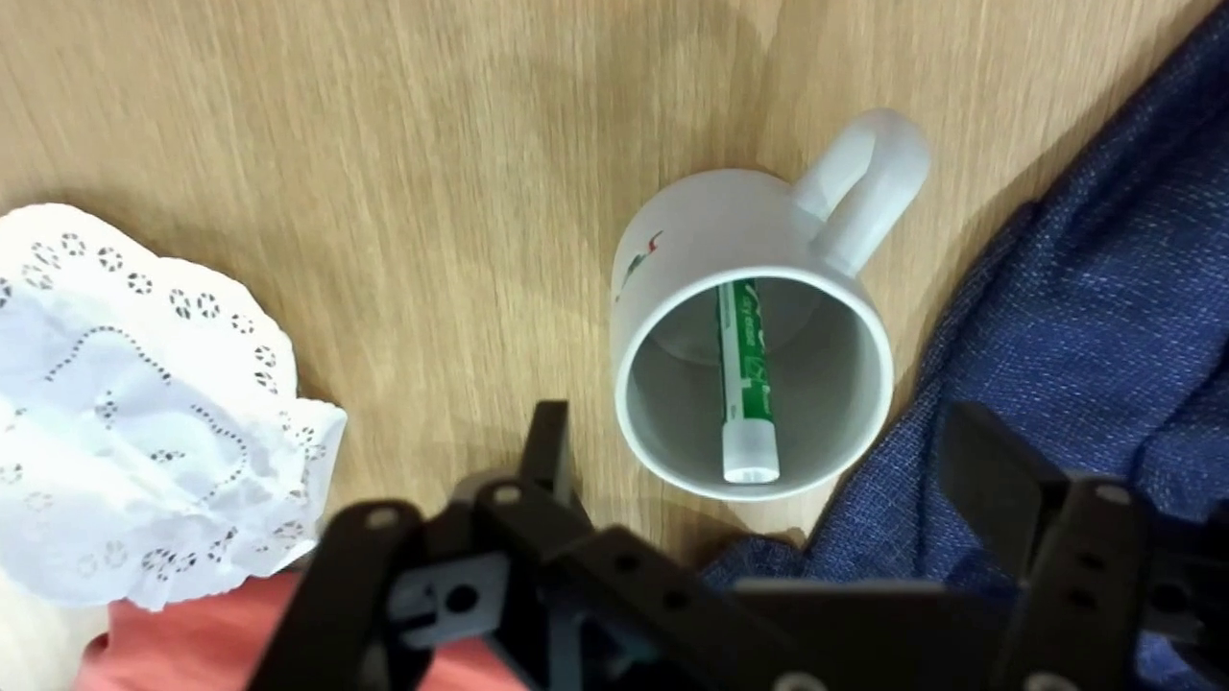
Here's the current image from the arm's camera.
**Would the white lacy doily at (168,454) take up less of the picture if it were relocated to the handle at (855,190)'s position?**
No

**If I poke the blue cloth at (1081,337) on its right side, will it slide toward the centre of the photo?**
Yes

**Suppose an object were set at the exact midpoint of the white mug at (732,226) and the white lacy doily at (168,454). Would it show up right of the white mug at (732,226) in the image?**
No

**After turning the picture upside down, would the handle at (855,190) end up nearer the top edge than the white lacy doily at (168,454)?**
No

